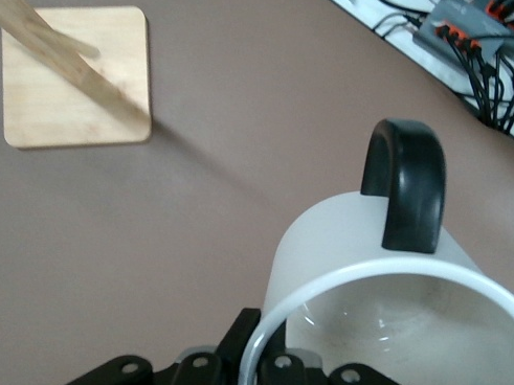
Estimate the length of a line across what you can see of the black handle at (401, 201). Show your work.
Physical size ~ 3.9 cm
Opposite edges: (397, 249), (408, 121)
Apparent size = sqrt((408 - 397)**2 + (249 - 121)**2) = 128 px
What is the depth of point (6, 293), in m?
0.450
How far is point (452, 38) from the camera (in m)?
0.486
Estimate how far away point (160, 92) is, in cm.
48.4
